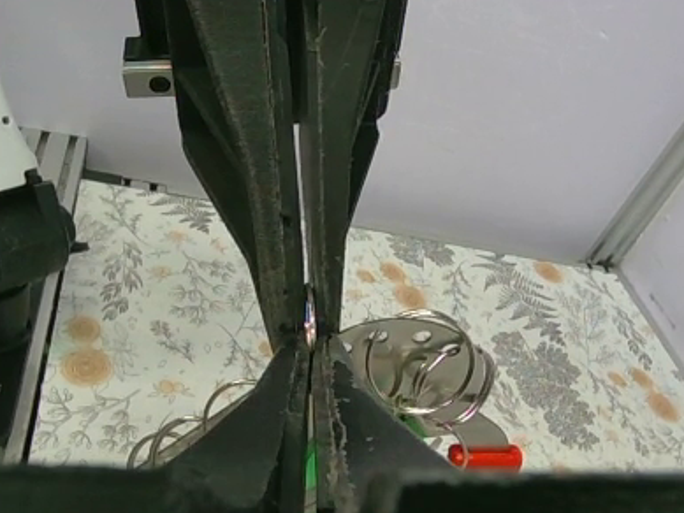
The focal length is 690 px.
Between point (0, 290) and point (211, 431), the one closer to the camera is point (211, 431).
From where the picture was taken, point (428, 20) is about 29.2 inches away.
Measured in 3D, the distance from point (428, 20) to point (51, 287) is 18.5 inches.
Point (589, 325) is at a depth of 33.0 inches.
From where the picture was taken, point (51, 287) is about 23.0 inches away.
From the viewpoint of this photo, point (640, 76) is 32.7 inches away.
The vector from point (589, 325) to point (640, 76) has a length of 12.0 inches.
